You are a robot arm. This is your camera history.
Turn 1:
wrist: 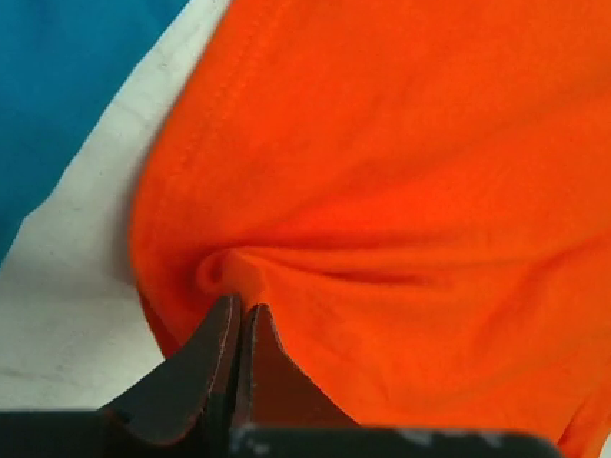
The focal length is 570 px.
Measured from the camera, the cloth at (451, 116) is twenty-five centimetres away.
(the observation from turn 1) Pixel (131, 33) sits fifteen centimetres from the camera.
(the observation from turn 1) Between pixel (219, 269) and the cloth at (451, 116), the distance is thirteen centimetres.
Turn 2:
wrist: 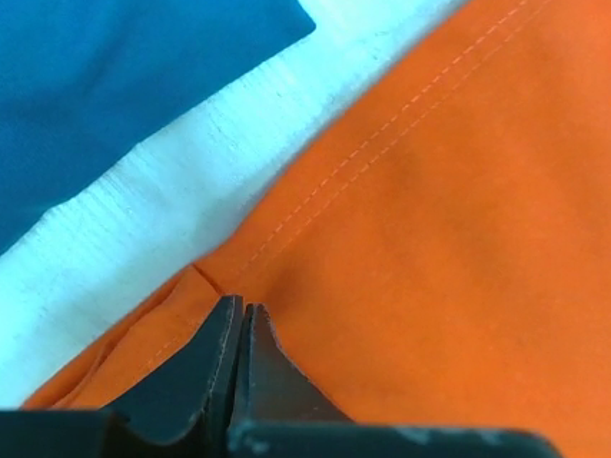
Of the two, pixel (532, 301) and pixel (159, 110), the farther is pixel (532, 301).
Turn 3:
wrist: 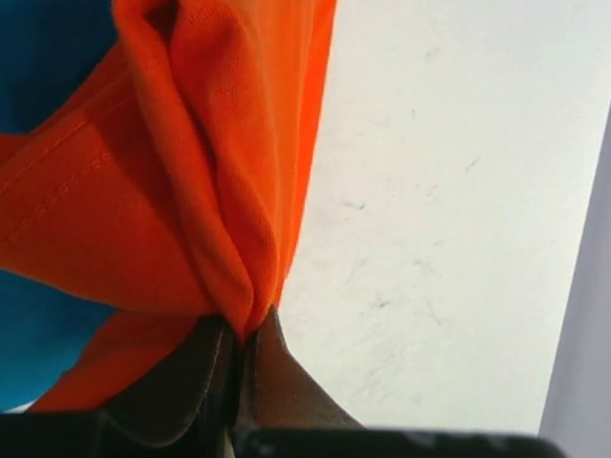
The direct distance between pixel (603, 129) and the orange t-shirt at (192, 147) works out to fifty-four centimetres.
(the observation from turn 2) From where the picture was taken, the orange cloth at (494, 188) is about eighteen centimetres away.
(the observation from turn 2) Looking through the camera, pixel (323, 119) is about seventeen centimetres away.
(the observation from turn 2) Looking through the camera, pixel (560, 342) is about twenty-one centimetres away.
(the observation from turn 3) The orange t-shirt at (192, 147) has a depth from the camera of thirteen centimetres.
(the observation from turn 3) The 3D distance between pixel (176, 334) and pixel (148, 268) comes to two centimetres.
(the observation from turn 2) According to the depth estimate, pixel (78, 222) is sixteen centimetres from the camera.
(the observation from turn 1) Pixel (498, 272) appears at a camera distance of thirty-one centimetres.
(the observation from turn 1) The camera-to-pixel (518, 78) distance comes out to twenty-eight centimetres.
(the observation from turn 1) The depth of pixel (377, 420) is twenty-seven centimetres.
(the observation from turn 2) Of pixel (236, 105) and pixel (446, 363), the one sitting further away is pixel (446, 363).
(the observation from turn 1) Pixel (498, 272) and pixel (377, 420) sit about eleven centimetres from each other.
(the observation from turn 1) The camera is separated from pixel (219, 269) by nineteen centimetres.
